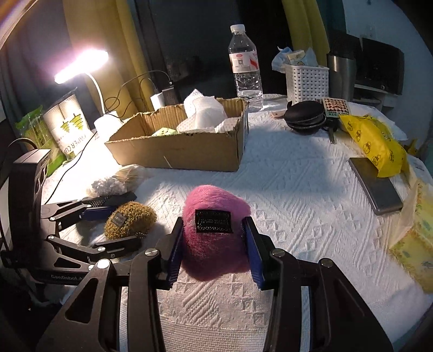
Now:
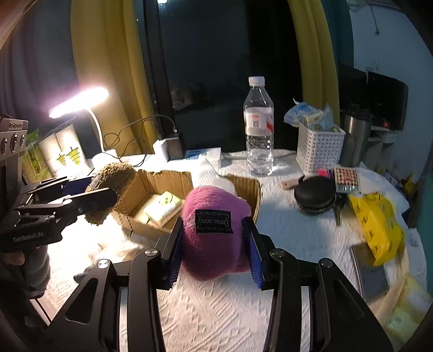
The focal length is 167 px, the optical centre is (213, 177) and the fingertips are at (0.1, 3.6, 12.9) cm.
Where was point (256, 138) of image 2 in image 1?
[243, 75]
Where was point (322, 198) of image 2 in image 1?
[310, 114]
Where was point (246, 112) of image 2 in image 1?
[231, 53]
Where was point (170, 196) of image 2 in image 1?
[166, 129]
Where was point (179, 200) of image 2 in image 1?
[174, 130]
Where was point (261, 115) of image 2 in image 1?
[244, 53]
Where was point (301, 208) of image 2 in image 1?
[293, 129]
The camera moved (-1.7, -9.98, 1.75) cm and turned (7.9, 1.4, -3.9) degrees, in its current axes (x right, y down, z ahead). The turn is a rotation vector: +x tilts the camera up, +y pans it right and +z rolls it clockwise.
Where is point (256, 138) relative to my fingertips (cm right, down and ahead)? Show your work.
Same point in image 1: (243, 75)
Lens distortion: too large to triangulate
Depth by eye ~ 33.5 cm
Right of the camera ~ 8.9 cm
Down from the camera ~ -8.1 cm
Offset = (right, down, depth) - fingertips = (8.9, -8.1, 33.5) - (0.1, 3.6, 12.9) = (8.8, -11.7, 20.6) cm
Between the fingers? no
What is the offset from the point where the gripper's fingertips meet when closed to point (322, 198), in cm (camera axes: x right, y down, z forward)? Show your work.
Same point in image 1: (310, 114)
Lens distortion: too large to triangulate
Depth by eye ~ 24.2 cm
Right of the camera ~ 18.6 cm
Down from the camera ~ 3.7 cm
Offset = (right, down, depth) - fingertips = (18.6, 3.7, 24.2) - (0.1, 3.6, 12.9) = (18.5, 0.1, 11.3) cm
Between the fingers? no
